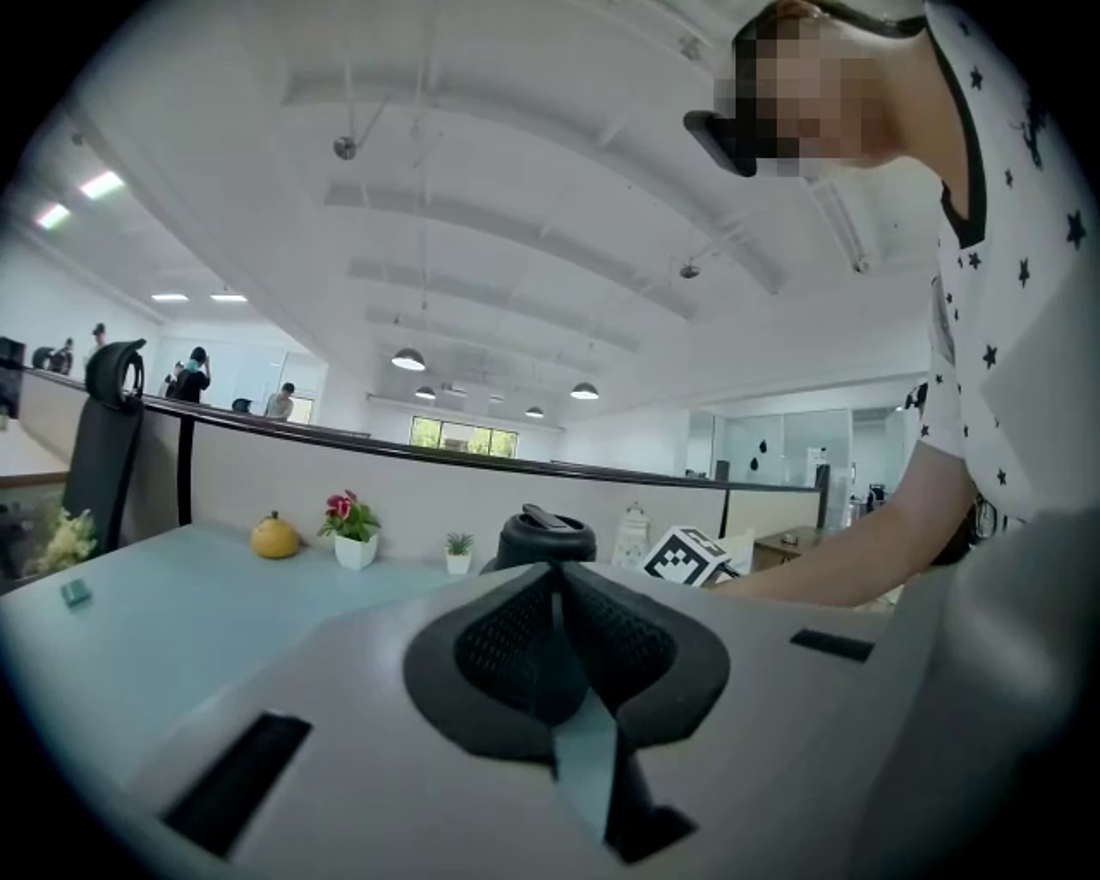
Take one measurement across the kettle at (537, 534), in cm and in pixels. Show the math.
Real size: about 8.9 cm
Edges: (498, 537), (591, 530)
Size in the image = sqrt((591 - 498)^2 + (537 - 530)^2) = 93 px
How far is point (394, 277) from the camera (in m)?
3.401
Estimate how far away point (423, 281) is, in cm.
360.0
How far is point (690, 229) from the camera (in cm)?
219.5
